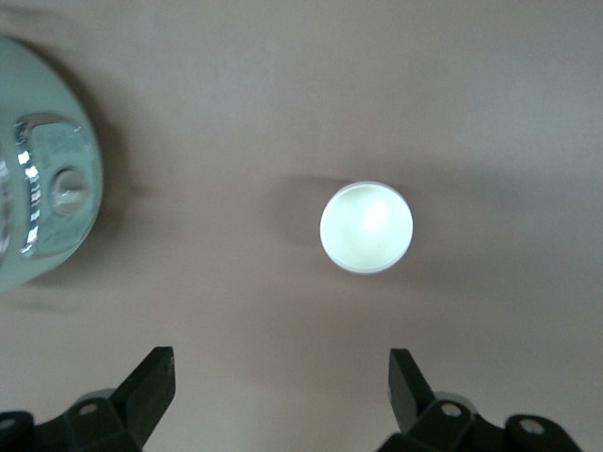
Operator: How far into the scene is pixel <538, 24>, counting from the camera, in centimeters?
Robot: 33.0 centimeters
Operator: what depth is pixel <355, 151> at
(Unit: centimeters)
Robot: 36.8 centimeters
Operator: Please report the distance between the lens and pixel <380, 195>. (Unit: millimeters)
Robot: 307 millimeters
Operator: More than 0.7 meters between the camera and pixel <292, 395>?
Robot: No
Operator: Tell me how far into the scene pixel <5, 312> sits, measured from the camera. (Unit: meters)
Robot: 0.439 meters
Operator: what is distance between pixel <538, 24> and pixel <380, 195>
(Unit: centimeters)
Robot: 21.9 centimeters
